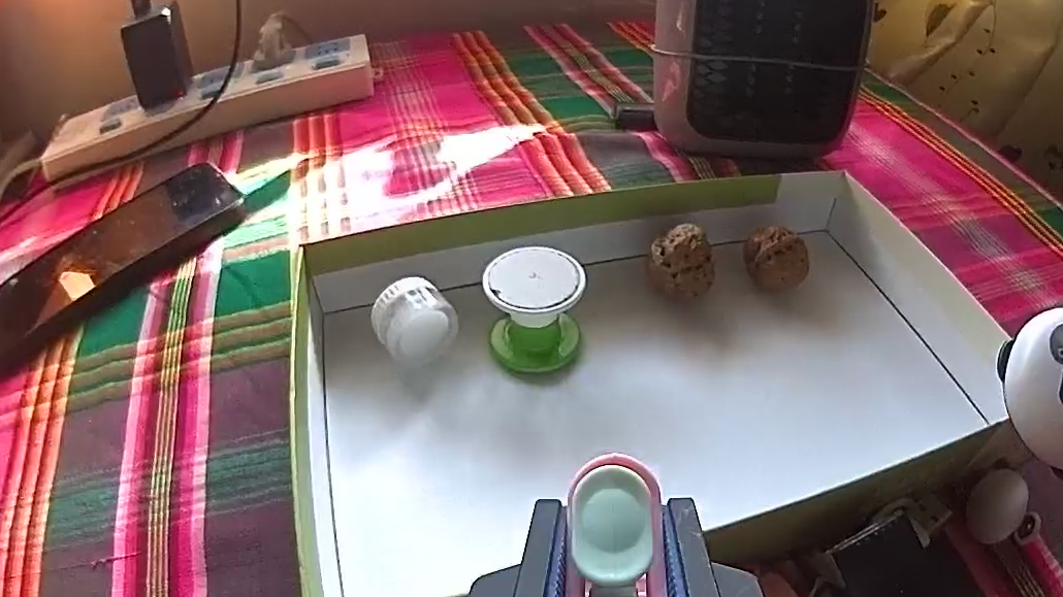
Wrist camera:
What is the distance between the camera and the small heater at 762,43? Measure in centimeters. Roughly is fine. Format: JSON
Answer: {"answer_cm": 29}
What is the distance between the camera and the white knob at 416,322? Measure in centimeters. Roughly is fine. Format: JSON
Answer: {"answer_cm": 20}
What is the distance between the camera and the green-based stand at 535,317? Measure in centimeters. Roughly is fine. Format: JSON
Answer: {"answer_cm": 20}
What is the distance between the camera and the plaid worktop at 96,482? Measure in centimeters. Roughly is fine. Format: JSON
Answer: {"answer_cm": 17}
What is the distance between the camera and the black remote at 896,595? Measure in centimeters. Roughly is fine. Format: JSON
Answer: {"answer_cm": 14}
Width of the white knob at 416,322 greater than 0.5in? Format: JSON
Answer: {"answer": true}
